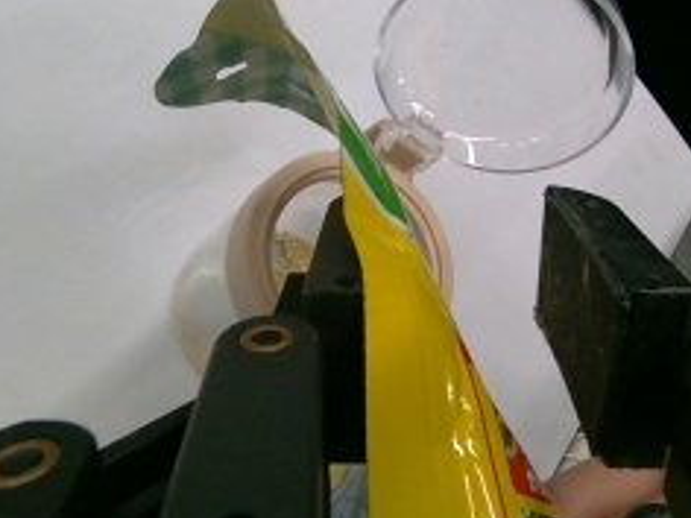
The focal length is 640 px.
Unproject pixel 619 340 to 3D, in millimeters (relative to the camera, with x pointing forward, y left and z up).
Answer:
(75, -33, -10)

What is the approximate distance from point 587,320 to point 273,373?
0.043 m

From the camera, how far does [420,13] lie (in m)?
0.186

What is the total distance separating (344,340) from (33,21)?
0.260 meters

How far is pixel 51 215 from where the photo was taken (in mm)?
263

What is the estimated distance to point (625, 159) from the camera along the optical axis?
1.441 ft

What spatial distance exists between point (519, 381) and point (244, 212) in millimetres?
211

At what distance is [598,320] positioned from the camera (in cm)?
8.0

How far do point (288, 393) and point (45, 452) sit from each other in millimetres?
23

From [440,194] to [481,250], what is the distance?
4.0 cm

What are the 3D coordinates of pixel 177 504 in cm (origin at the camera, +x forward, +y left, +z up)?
(5.3, 1.3, -2.0)

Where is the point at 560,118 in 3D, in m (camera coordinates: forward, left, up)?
(0.202, -0.071, 0.046)

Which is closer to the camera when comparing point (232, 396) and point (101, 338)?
point (232, 396)

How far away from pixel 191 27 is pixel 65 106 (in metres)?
0.073

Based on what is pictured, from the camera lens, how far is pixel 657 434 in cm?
8.0

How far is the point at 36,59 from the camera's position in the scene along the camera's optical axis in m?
0.274

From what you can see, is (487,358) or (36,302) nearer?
(36,302)

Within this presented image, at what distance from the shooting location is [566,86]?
194 millimetres

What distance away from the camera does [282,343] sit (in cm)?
7.5

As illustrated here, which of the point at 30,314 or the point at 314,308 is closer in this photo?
the point at 314,308

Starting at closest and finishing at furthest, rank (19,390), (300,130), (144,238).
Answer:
(19,390)
(144,238)
(300,130)

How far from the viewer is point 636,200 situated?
434mm

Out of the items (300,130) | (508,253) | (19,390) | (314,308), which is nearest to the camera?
(314,308)
